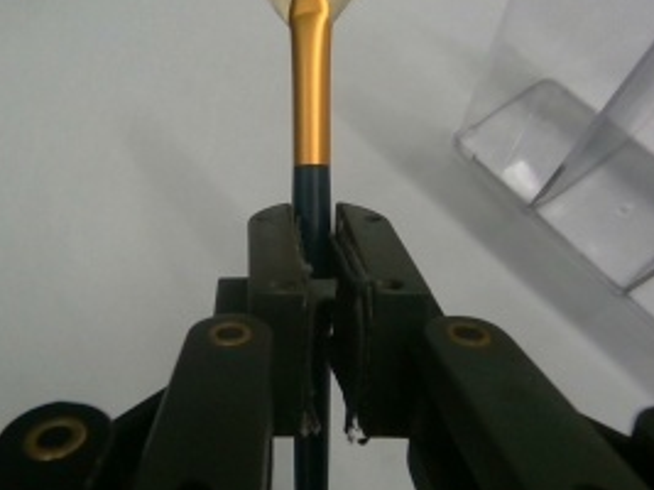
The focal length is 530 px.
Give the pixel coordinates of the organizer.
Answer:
[650,165]

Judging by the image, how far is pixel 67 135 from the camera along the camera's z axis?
0.224 metres

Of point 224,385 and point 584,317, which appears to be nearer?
point 224,385

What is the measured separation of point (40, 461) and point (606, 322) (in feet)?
0.626

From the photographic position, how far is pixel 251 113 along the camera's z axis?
0.230 meters

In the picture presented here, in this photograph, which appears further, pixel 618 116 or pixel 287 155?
pixel 287 155

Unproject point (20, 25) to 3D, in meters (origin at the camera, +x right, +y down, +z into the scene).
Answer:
(-0.156, -0.112, 0.251)

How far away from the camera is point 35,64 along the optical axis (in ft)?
0.790

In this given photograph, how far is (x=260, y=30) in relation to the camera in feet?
0.826

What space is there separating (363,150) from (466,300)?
7.3cm

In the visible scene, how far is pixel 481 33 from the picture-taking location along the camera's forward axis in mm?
253

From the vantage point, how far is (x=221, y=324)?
7.3cm

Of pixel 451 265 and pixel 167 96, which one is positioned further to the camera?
pixel 167 96

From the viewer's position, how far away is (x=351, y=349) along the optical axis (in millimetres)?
82

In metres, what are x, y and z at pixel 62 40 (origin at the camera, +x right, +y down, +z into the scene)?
(-0.132, -0.102, 0.248)

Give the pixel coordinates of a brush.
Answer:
[309,82]

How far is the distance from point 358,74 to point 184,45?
0.085 metres

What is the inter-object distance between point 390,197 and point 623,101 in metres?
0.084

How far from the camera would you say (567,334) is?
0.635 ft
